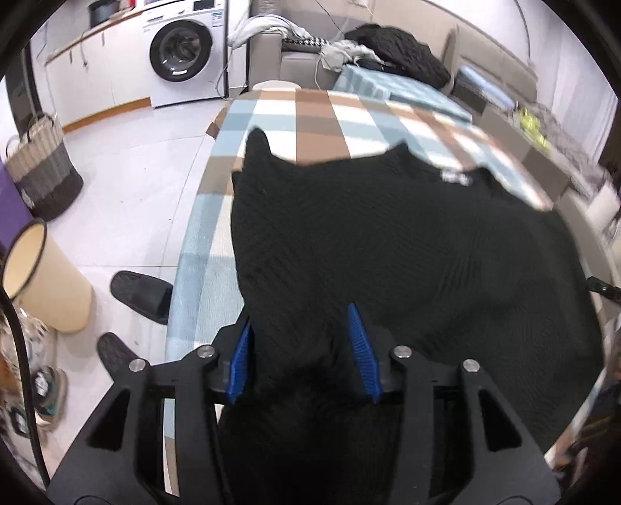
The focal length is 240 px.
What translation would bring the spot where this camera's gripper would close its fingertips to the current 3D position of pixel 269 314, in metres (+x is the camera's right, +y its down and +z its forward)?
(-0.018, 0.001, -0.010)

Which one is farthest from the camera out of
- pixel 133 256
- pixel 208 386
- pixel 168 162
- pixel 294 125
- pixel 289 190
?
pixel 168 162

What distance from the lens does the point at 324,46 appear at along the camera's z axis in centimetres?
119.2

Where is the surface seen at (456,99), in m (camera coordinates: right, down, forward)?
(1.586, -1.521, 1.783)

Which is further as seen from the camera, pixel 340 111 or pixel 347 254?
pixel 340 111

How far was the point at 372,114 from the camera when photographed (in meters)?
0.40

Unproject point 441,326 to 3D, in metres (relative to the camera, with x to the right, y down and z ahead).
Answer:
(0.097, 0.058, 0.142)

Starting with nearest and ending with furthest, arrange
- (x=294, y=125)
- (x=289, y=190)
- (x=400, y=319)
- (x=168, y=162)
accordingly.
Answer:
(x=400, y=319), (x=289, y=190), (x=294, y=125), (x=168, y=162)

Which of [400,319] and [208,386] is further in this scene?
[400,319]

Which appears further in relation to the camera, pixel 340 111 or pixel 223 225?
pixel 340 111

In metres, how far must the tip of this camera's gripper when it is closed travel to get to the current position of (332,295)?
0.03

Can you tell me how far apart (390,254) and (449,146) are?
360 mm

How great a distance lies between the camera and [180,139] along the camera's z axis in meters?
1.20

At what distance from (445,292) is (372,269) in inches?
2.51

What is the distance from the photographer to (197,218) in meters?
0.20

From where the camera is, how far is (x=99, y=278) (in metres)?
0.64

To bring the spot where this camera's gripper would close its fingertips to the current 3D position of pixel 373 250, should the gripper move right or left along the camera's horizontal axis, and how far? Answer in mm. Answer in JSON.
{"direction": "right", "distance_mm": 53}

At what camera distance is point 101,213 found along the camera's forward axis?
2.695ft

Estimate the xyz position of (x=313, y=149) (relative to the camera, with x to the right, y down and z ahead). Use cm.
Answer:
(1.2, -12.3, 29.2)

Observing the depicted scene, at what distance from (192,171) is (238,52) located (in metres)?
1.13

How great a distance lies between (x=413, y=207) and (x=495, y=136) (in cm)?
108.3

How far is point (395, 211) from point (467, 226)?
0.09 meters

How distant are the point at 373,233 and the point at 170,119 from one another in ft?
6.03

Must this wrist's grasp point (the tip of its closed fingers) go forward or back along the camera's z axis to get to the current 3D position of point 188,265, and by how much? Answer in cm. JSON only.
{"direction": "forward", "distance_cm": 4.1}

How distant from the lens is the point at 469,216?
0.22 metres

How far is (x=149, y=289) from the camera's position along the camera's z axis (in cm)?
61.4

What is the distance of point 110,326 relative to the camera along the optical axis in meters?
0.55
